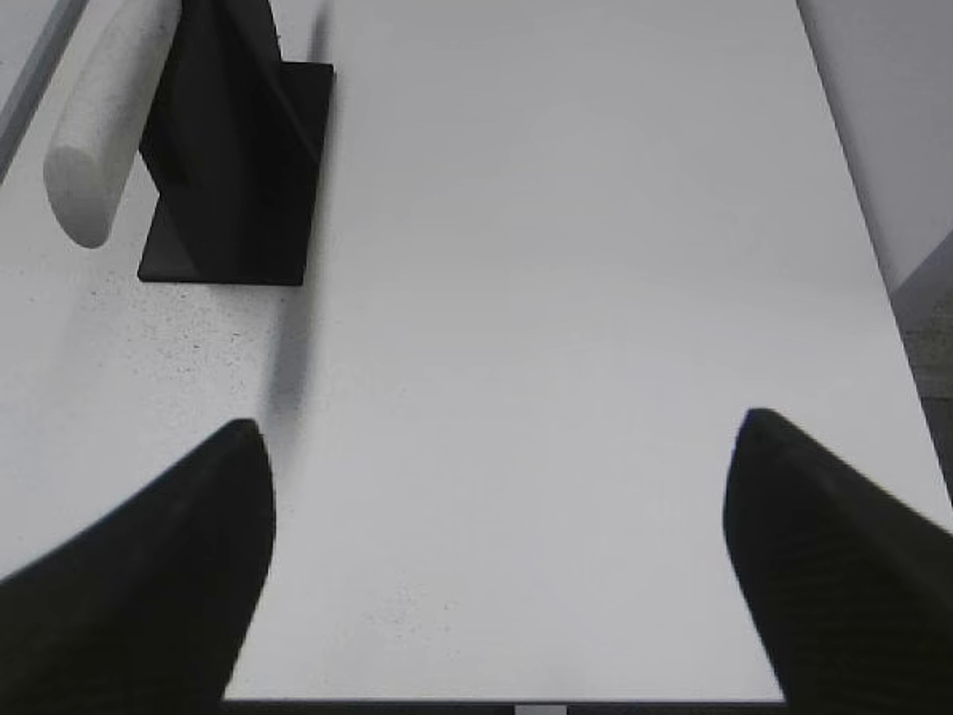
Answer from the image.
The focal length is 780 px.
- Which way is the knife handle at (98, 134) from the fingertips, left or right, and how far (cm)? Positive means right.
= -11.9
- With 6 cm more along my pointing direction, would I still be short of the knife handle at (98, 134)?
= yes
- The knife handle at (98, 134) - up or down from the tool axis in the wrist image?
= up
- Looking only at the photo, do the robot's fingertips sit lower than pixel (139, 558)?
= no
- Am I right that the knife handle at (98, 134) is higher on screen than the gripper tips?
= yes
